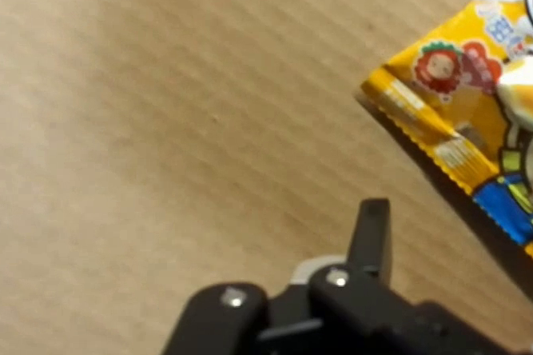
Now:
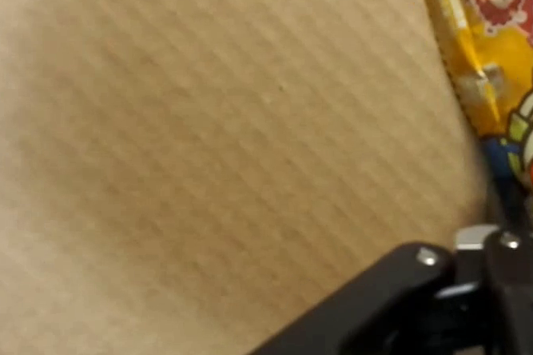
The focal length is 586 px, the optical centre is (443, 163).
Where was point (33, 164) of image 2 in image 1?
[165, 167]
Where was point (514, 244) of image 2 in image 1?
on the gripper
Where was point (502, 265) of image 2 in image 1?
on the gripper
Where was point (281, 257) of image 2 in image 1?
hidden
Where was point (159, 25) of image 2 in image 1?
[270, 37]
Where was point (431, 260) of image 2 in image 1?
on the gripper
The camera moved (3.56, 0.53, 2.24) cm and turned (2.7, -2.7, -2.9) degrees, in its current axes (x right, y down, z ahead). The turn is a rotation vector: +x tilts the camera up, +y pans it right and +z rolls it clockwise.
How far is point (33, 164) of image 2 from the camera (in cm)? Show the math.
In image 1: (165, 167)
Lens distortion: small
Corrected for the turn = (165, 167) rotated by (-2.7, 2.7, 2.9) degrees = (197, 181)
Parallax in x = 197 - 33 = 164 px
Pixels from centre = 197 - 443 = -246 px
Depth = (focal length * move right - pixels from centre * move ahead) / parallax = (586 * 3.56 - (-246) * 2.24) / 164 = (2086.16 - (-551.04)) / 164 = 2637.2 / 164 = 16.1 cm
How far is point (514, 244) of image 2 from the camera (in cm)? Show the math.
In image 1: it moves with the camera, so can't triangulate
Estimated depth ~ 12.7 cm
